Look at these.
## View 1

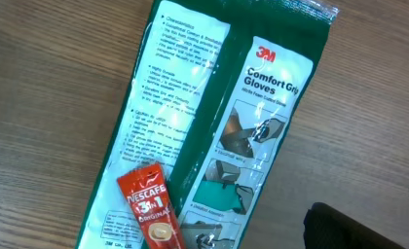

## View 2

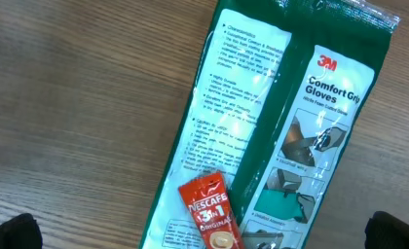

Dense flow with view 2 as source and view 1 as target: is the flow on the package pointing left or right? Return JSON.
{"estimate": "left"}
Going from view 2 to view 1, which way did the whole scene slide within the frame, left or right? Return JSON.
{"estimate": "left"}
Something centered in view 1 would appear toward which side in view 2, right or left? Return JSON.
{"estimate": "right"}
